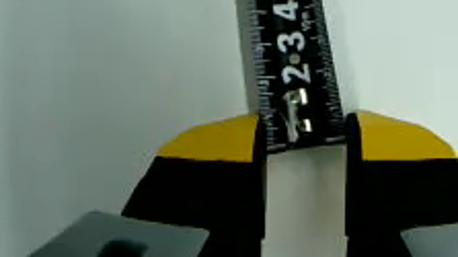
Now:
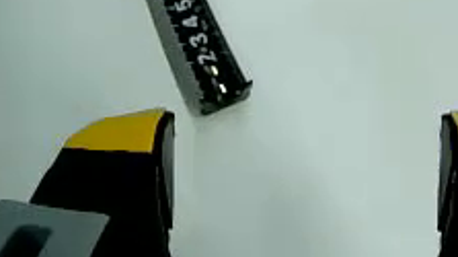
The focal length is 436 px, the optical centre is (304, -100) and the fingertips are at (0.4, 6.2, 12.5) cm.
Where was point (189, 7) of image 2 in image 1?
out of view
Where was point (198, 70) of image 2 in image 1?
[277, 92]
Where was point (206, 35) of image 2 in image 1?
[304, 38]
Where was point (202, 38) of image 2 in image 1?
[297, 39]
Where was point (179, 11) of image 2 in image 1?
out of view
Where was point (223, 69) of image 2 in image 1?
[314, 97]
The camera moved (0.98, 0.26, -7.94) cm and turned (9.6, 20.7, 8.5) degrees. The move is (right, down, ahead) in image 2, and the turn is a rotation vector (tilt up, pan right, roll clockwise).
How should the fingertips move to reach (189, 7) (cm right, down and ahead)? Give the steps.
Match in image 1: out of view, so can't triangulate
Depth by eye ≈ 19.9 cm
Right of the camera ≈ -5.5 cm
Down from the camera ≈ 5.1 cm
From the fingertips = (right, down, depth) − fingertips = (-5.5, 5.1, 19.9) − (0.4, 6.2, 12.5) = (-5.9, -1.1, 7.4) cm
Would the fingertips close on that exact spot? no
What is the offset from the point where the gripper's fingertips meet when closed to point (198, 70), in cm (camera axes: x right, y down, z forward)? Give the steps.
Match in image 1: (277, 92)
Lens distortion: large, but it mostly cancels out here
Corrected for the turn = (277, 92) rotated by (-9.6, -20.7, -8.5) degrees = (138, 225)
Disparity in y = 225 − 70 = 155 px
Pixels from centre = 225 − (-100) = 325 px
Depth = (focal length × move down − pixels from centre × move ahead) ÷ disparity = (436 × 0.26 − 325 × (-7.94)) ÷ 155 = (113.36 − (-2580.5)) ÷ 155 = 2693.86 ÷ 155 = 17.4 cm
Right of the camera ≈ -4.6 cm
Down from the camera ≈ 7.3 cm
From the fingertips = (right, down, depth) − fingertips = (-4.6, 7.3, 17.4) − (0.4, 6.2, 12.5) = (-5.0, 1.1, 4.9) cm
Would the fingertips close on that exact spot? no
